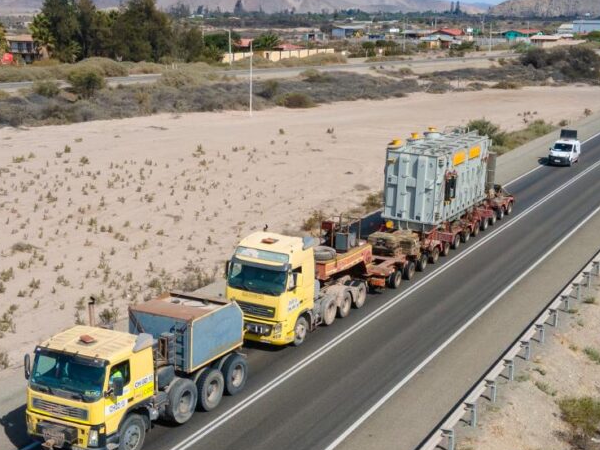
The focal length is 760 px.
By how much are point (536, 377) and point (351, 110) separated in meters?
59.4

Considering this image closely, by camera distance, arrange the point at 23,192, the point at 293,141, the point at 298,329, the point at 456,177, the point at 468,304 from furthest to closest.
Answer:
the point at 293,141, the point at 23,192, the point at 456,177, the point at 468,304, the point at 298,329

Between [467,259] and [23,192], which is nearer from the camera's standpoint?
[467,259]

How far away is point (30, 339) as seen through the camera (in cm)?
2123

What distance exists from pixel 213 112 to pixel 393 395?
187 feet

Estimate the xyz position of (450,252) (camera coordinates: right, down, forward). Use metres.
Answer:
(5.91, 1.07, 30.66)

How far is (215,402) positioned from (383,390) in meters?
4.08

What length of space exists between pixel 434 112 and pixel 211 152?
33062 millimetres

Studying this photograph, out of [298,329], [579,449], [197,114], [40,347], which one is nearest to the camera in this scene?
[40,347]

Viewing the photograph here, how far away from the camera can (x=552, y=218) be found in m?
36.0

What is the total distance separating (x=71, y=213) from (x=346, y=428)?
70.9 feet

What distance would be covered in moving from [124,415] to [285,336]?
20.0ft

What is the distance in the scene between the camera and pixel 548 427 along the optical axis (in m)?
17.9

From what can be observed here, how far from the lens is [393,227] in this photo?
28.8 meters

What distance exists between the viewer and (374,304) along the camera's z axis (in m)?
24.7

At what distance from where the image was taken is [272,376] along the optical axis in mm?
19204

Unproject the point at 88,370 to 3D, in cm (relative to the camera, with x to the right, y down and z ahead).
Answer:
(-395, 271, 1408)

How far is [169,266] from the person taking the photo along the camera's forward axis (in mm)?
27940

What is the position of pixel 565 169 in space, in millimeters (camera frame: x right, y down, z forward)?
(16439, -3476, 48617)

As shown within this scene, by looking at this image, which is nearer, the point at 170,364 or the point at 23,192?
the point at 170,364

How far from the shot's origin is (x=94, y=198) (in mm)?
37005

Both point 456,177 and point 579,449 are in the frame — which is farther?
point 456,177

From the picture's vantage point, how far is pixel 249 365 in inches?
789
